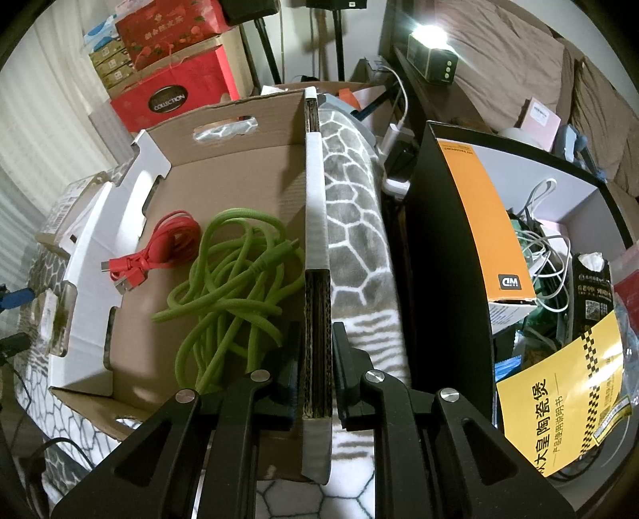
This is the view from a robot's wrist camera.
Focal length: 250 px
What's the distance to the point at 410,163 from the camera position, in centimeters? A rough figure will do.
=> I'd estimate 37 centimeters.
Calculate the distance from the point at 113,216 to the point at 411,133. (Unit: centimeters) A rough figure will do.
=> I get 48 centimeters.
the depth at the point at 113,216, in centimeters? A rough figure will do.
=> Roughly 15 centimeters.
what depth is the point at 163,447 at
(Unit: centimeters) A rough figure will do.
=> 5 centimeters from the camera.
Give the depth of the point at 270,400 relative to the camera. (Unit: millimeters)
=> 72 millimeters, roughly.
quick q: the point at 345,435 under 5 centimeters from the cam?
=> no
